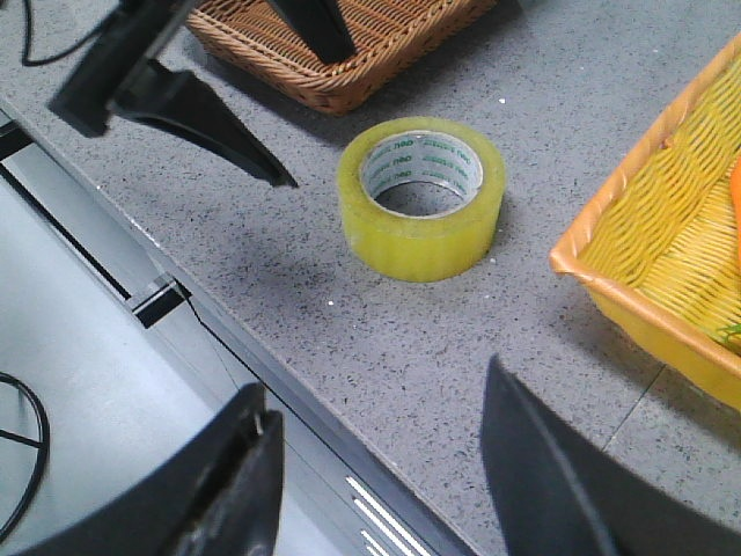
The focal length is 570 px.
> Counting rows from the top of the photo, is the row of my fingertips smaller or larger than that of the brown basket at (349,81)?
larger
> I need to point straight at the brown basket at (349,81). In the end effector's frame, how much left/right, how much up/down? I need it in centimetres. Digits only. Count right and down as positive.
[-1.8, -5.0]
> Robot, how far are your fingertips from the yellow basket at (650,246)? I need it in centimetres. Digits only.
29.7
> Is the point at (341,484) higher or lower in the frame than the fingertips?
lower
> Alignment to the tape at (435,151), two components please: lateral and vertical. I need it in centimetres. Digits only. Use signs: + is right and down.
[4.4, -0.4]
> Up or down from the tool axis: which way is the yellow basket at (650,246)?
down
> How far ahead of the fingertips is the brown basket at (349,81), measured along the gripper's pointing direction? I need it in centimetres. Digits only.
33.1
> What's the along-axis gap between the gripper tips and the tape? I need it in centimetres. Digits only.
31.1
